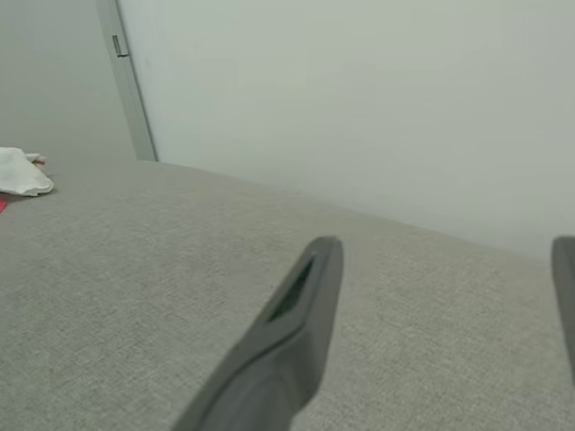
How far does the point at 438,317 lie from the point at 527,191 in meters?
0.277

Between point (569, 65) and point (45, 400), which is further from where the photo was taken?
point (569, 65)

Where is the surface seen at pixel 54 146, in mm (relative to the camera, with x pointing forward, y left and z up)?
(921, 345, 106)

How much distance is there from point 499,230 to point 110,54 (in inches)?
27.54

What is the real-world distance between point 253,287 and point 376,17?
369 mm

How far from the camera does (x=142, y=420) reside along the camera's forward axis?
0.849 feet

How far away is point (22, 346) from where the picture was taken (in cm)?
33.0

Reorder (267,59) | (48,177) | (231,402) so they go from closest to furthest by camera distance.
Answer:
(231,402) → (48,177) → (267,59)

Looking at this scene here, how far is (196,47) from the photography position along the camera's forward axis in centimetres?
83.4

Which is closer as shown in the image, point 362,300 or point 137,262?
point 362,300

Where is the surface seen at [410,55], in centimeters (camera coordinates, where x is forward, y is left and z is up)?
(56.2, -13.2, 17.7)

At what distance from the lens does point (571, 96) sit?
442mm

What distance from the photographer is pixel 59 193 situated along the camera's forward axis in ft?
1.934

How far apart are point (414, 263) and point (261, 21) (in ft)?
1.522

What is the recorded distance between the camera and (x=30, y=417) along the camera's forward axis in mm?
274

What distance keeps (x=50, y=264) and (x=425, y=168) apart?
375 mm

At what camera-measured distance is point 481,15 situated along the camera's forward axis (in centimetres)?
48.6

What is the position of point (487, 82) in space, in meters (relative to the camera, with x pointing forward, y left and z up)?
(0.503, -0.199, 0.138)

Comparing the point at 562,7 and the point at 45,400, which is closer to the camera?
the point at 45,400

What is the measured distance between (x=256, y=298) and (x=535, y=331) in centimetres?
17.2

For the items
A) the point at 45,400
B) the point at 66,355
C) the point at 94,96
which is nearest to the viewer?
the point at 45,400

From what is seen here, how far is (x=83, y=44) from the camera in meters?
0.913

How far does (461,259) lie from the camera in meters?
0.376
